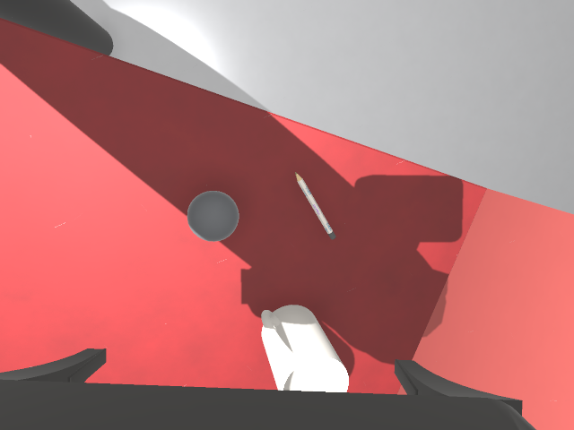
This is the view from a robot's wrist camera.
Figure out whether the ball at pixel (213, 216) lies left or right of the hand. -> left
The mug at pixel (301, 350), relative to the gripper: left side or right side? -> right
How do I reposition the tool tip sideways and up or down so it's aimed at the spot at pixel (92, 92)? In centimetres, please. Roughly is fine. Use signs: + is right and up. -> -19, 17
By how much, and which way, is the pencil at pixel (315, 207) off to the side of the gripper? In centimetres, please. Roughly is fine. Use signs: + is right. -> 4
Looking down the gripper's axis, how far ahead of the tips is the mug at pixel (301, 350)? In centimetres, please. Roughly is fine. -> 29
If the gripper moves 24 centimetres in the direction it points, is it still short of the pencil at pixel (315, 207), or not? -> yes
